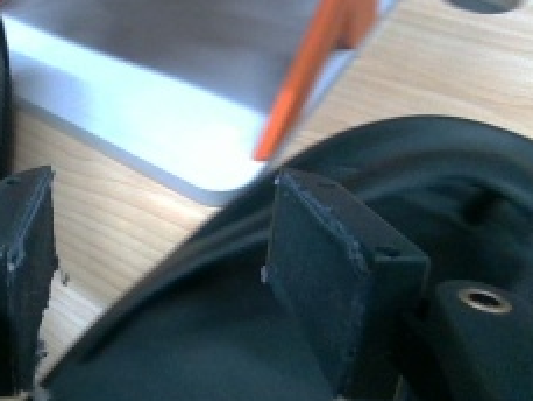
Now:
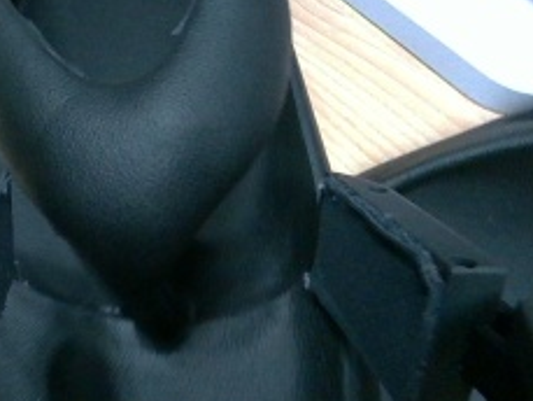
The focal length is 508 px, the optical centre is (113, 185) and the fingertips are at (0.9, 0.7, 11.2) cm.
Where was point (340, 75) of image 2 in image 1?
[92, 220]
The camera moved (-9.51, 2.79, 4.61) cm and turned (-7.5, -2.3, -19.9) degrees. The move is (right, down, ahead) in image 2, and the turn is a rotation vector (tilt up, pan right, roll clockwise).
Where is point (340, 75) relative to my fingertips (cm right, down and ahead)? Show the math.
In image 1: (92, 220)
Lens distortion: small
Corrected for the turn = (92, 220) rotated by (7.5, 2.3, 19.9) degrees = (113, 149)
Shift in x = 113 - 340 = -227 px
Pixels from centre = 113 - 113 = 0 px
Depth = (focal length × move right - pixels from centre × move ahead) / shift = (508 × (-9.51) - 0 × 4.61) / (-227) = (-4831.08 - 0) / (-227) = -4831.08 / (-227) = 21.3 cm
Right of the camera = (x - centre x) × depth / focal length = (340 - 113) × 21.3 / 508 = 9.5 cm
Down from the camera = (y - centre y) × depth / focal length = (75 - 185) × 21.3 / 508 = -4.6 cm
From the fingertips = (right, down, depth) - fingertips = (9.5, -4.6, 21.3) - (0.9, 0.7, 11.2) = (8.6, -5.3, 10.1) cm
Between the fingers? no
